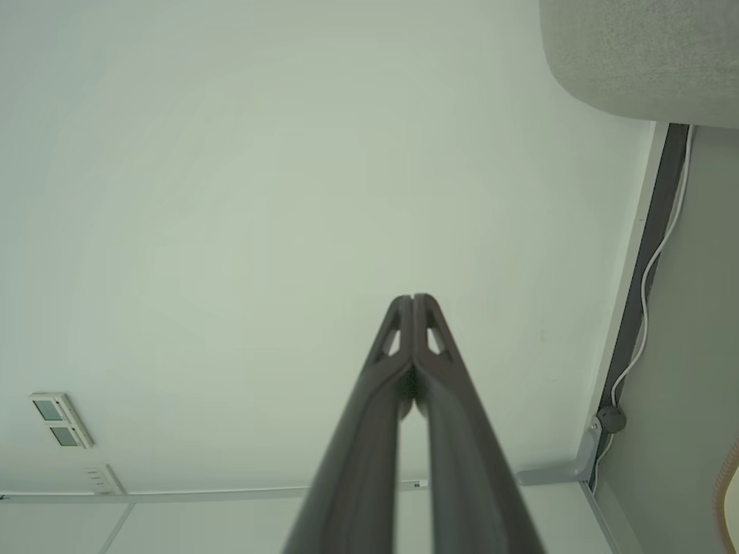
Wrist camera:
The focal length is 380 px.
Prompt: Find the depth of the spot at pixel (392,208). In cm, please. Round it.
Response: 69 centimetres

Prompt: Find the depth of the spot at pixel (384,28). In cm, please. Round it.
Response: 56 centimetres

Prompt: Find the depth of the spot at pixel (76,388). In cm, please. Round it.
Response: 90 centimetres

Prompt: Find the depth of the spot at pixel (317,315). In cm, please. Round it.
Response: 79 centimetres

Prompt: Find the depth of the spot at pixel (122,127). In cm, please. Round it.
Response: 64 centimetres

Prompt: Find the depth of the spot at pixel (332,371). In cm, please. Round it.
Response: 85 centimetres

